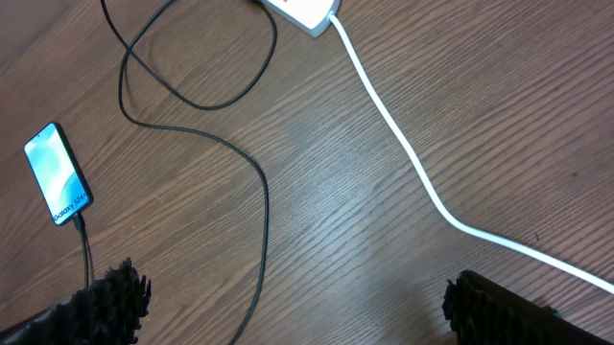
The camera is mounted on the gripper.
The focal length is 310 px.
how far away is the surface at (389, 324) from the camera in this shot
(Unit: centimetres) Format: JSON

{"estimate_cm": 35.5}

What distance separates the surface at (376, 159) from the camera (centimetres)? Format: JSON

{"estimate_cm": 37.8}

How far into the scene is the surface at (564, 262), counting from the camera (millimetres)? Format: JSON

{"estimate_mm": 320}

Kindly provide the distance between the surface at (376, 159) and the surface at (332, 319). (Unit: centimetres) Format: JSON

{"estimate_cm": 19.9}

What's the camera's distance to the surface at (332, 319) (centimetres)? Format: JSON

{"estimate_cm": 37.0}

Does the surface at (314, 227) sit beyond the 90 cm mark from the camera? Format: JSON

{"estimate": false}

